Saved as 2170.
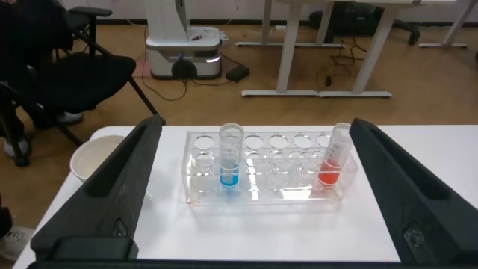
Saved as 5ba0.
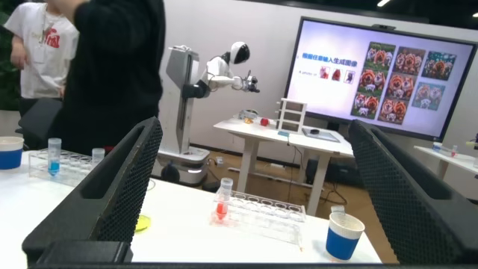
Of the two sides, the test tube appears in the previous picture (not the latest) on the right.
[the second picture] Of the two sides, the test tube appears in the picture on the left.
